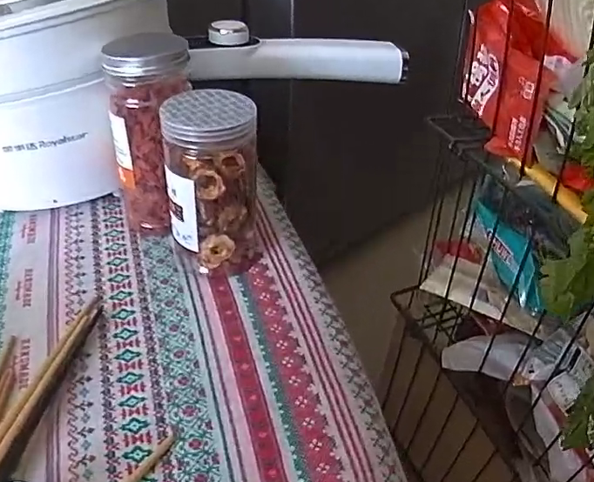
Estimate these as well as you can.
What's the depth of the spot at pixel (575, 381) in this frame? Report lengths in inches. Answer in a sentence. The spot at pixel (575, 381) has a depth from the camera of 13.0 in.
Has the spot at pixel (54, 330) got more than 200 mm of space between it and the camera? yes
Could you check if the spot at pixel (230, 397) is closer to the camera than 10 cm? no
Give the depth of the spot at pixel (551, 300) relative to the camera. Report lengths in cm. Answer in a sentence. Relative to the camera, the spot at pixel (551, 300) sits at a depth of 20.9 cm.
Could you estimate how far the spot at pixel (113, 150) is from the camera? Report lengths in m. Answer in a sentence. The range from the camera to the spot at pixel (113, 150) is 0.397 m.
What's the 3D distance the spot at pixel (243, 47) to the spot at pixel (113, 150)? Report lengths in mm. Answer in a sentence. The vector from the spot at pixel (243, 47) to the spot at pixel (113, 150) has a length of 147 mm.
